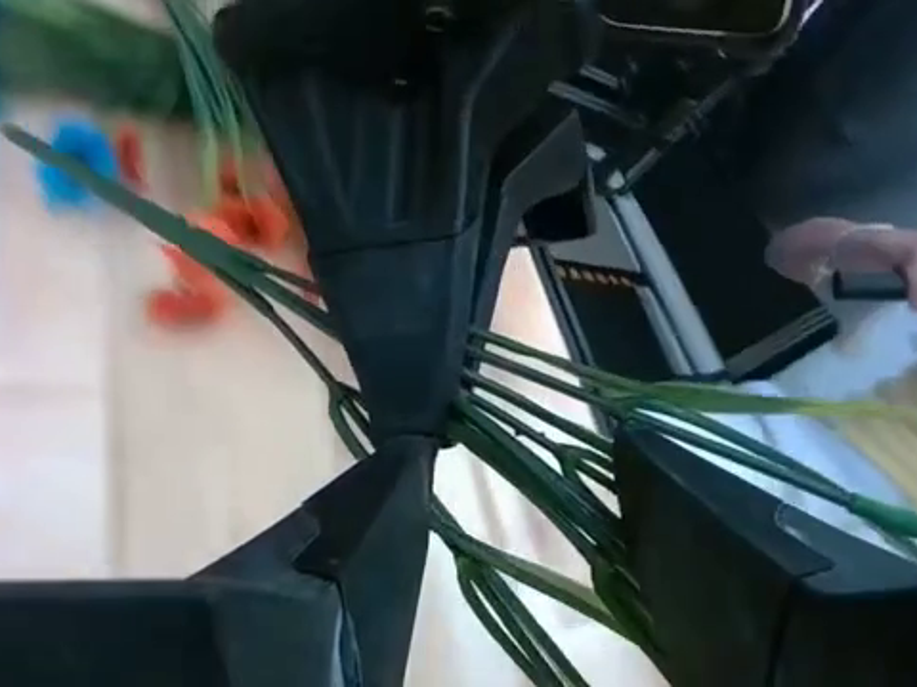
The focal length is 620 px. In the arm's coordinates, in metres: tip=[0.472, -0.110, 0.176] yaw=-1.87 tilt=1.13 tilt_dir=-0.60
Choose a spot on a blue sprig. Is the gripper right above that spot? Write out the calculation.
Blue sprig: at (81, 140)
Going straight down, the gripper lands at: (241, 659)
Error right in the image: about -0.125 m
Error up in the image: about 0.184 m
Image right, in the arm's axes = (cos(yaw), sin(yaw)) = (cos(-1.87), sin(-1.87)) = (-0.295, -0.956)
Image up, in the arm's axes = (-sin(yaw), cos(yaw)) = (0.956, -0.295)
Move = error right * image right + error up * image up = -0.125 * (-0.295, -0.956) + 0.184 * (0.956, -0.295) = (0.213, 0.065) m
New position = tip + move = (0.472, -0.110) + (0.213, 0.065) = (0.685, -0.045) m
Length of the move = sqrt(0.213^2 + 0.065^2) = 0.223 m
Lined up (within 0.02 m)? 0.223 >= 0.02, so no
